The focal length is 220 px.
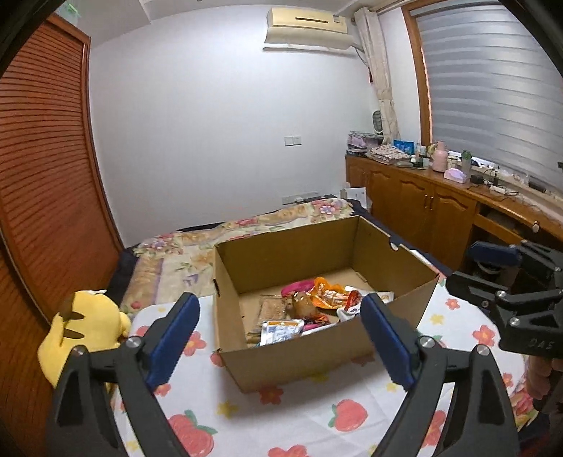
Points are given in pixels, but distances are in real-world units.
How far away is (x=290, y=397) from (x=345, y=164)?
7.934ft

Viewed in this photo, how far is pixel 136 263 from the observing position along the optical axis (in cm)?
97.3

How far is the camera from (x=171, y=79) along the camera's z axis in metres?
1.488

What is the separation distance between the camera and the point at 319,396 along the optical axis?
23.8 cm

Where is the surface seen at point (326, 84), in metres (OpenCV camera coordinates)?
(0.460, -1.491, 1.919)

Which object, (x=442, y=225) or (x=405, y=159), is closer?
(x=442, y=225)

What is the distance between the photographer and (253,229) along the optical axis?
1338 mm

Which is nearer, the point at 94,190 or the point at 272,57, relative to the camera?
the point at 94,190

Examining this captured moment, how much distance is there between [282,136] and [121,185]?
1.658 m

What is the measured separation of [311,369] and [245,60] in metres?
2.259

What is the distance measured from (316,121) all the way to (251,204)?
1101 mm

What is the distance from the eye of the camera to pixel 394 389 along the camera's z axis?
0.731ft

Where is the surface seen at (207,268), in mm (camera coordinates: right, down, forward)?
(-363, 195, 1030)

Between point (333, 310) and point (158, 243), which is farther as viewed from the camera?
point (158, 243)

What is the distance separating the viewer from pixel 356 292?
358 millimetres

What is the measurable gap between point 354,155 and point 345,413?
230.4 cm

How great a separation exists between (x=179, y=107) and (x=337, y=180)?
1819 millimetres

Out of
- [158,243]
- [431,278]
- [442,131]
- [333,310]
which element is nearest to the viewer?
[431,278]

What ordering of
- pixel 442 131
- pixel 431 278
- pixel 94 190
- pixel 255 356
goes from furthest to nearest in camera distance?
1. pixel 442 131
2. pixel 94 190
3. pixel 431 278
4. pixel 255 356

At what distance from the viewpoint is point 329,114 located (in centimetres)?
206.7

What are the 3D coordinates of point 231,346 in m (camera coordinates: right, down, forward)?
(-0.061, 0.144, 0.240)

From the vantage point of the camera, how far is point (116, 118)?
1.452 metres

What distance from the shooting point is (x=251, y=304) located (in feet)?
1.372
